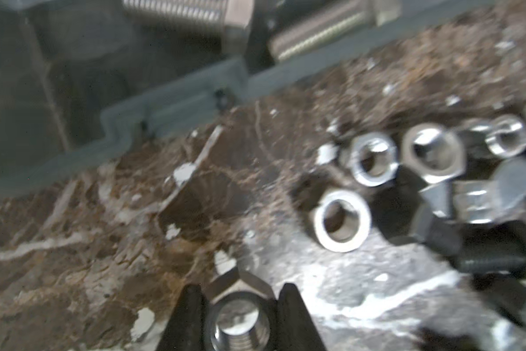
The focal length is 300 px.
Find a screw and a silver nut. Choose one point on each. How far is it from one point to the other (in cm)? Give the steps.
Screw: pixel (198, 11), depth ≈ 10.9 cm
Silver nut: pixel (368, 157), depth ≈ 13.6 cm
Gap across the image ≈ 9.1 cm
Depth gap = 13.6 - 10.9 = 2.7 cm
Straight-line distance = √(gap across the image² + depth gap²) = √(9.1² + 2.7²) = 9.5 cm
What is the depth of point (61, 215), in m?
0.119
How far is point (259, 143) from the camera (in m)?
0.130
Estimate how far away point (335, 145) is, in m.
0.134
